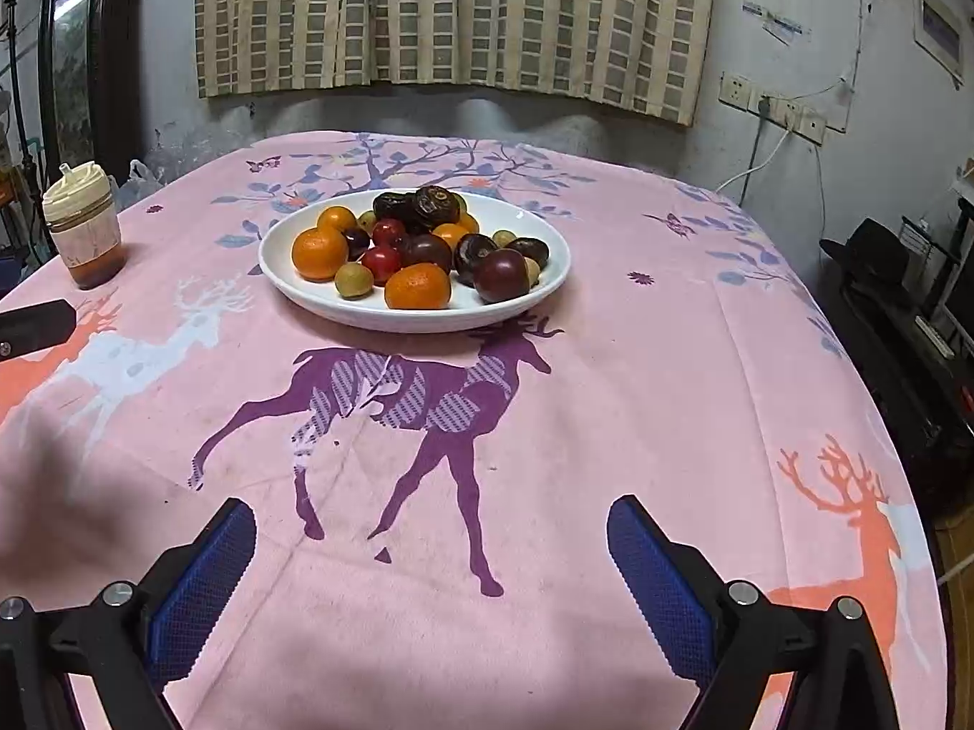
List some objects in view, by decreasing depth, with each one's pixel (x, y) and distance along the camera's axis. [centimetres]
- clear plastic bag: [141, 183]; 102.8 cm
- red cherry tomato: [386, 232]; 35.7 cm
- red cherry tomato: [383, 262]; 31.9 cm
- green olive fruit: [353, 280]; 30.7 cm
- plastic sauce bottle: [79, 211]; 30.5 cm
- white oval plate: [465, 310]; 25.8 cm

